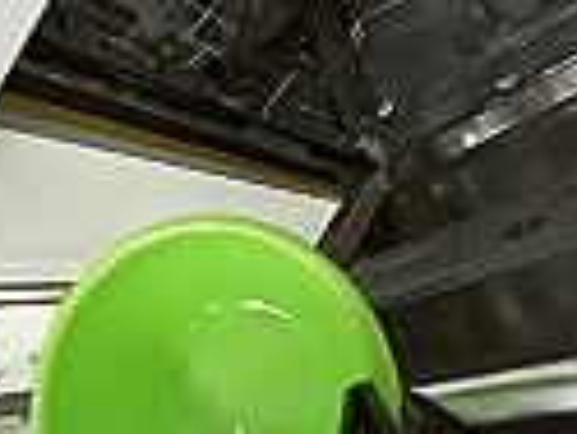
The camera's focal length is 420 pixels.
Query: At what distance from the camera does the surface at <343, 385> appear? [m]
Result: About 0.141 metres.
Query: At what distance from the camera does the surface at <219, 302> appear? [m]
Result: About 0.176 metres.
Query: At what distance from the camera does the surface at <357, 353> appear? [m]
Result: About 0.134 metres.
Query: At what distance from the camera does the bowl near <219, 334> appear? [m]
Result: About 0.180 metres.
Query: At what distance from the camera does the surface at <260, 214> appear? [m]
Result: About 0.708 metres.
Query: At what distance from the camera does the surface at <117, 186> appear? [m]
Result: About 0.543 metres.
